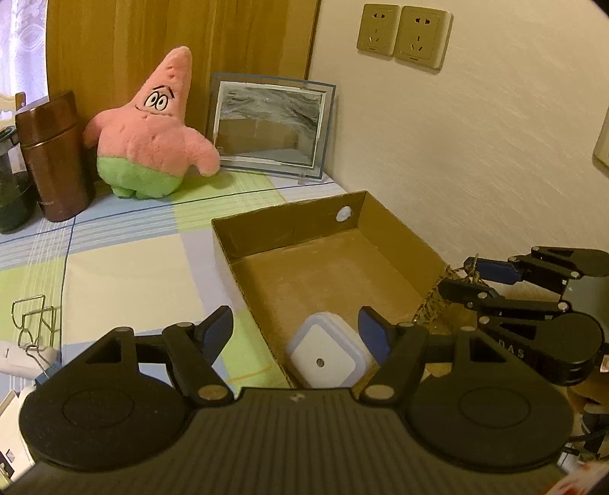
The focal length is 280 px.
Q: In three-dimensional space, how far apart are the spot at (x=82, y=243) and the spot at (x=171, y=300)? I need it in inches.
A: 7.2 in
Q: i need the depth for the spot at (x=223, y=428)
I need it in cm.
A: 4.7 cm
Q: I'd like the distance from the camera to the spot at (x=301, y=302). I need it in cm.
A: 30.0 cm
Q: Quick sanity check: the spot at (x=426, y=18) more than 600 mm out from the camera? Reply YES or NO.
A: NO
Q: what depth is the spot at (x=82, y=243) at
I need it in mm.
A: 317 mm
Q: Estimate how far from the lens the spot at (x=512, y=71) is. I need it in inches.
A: 7.6 in
